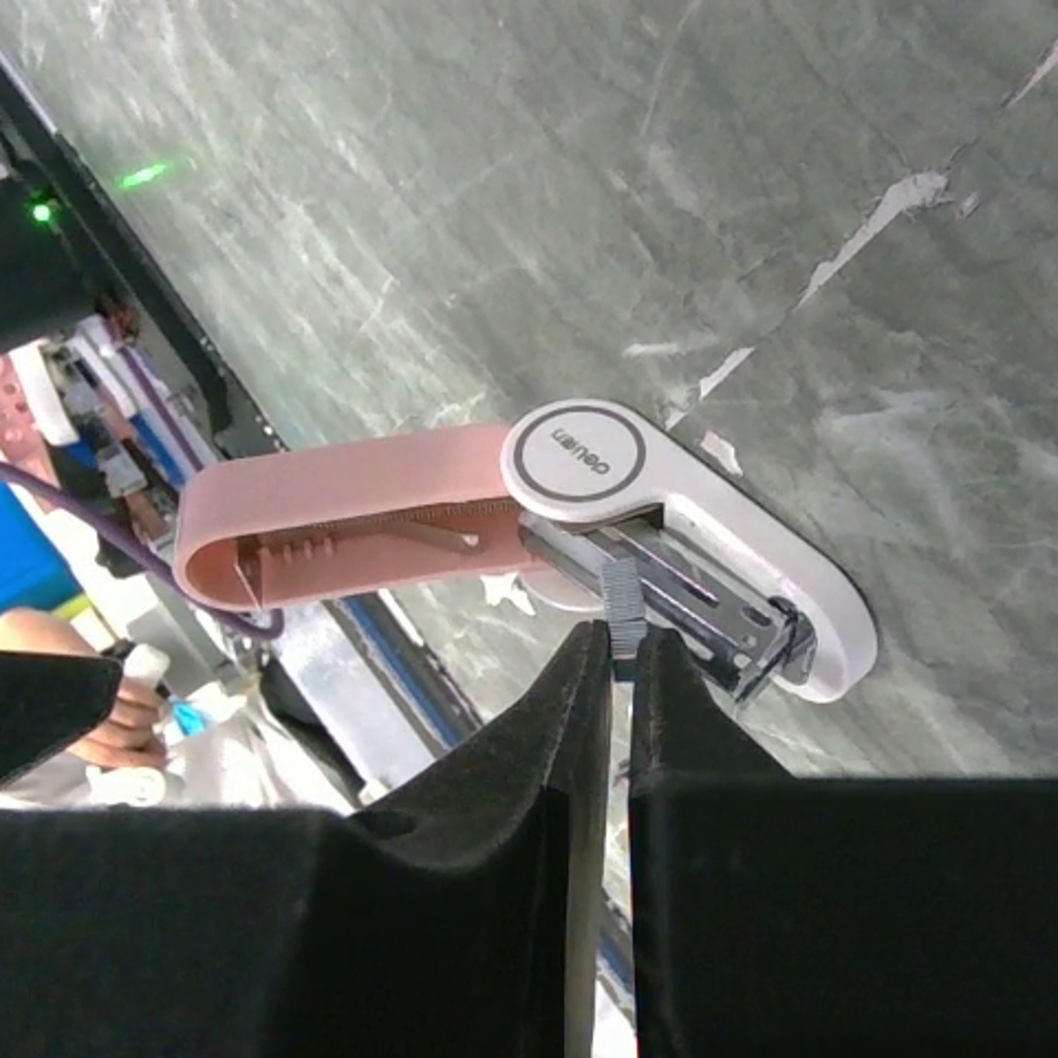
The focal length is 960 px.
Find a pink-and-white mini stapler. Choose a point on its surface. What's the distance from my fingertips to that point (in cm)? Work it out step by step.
Where the fingertips would meet: at (630, 645), depth ≈ 14.9 cm
Pink-and-white mini stapler: at (569, 490), depth ≈ 15.5 cm
Ahead = object depth − fingertip depth = 15.5 − 14.9 = 0.6 cm
Right of the fingertips ≈ -1.0 cm
Down from the fingertips ≈ -2.4 cm
Distance = √(ahead² + right² + down²) = √(0.6² + (-1.0)² + (-2.4)²) = 2.7 cm
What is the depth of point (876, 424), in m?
0.12
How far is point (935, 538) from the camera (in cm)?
12.4
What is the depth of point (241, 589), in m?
0.16
